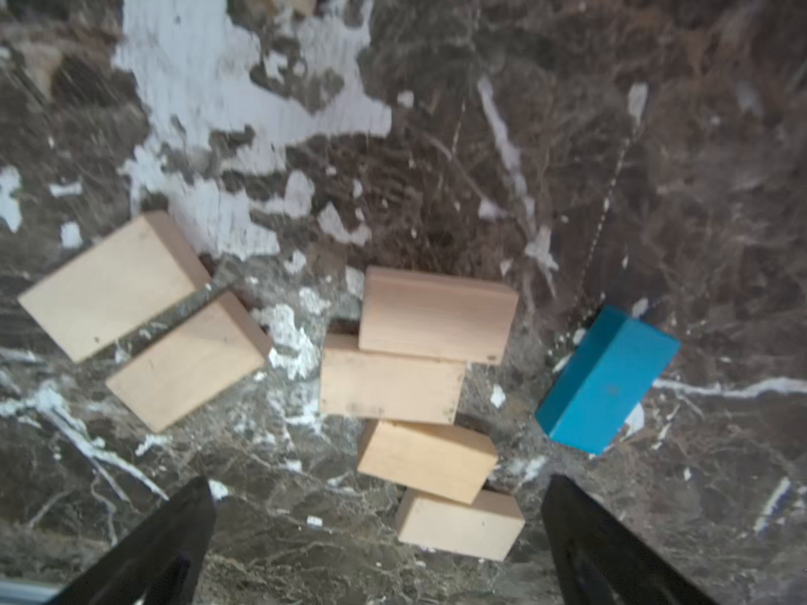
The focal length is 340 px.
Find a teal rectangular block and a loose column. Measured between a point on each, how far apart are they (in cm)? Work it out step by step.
Teal rectangular block: pixel (606, 380), depth ≈ 14.5 cm
Loose column: pixel (392, 385), depth ≈ 14.3 cm
Gap in the image plane ≈ 9.2 cm
Depth gap = 14.5 - 14.3 = 0.2 cm
Total distance = √(gap in the image plane² + depth gap²) = √(9.2² + 0.2²) = 9.2 cm
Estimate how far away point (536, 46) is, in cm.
11.7
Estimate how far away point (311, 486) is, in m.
0.178
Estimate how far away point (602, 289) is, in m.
0.148
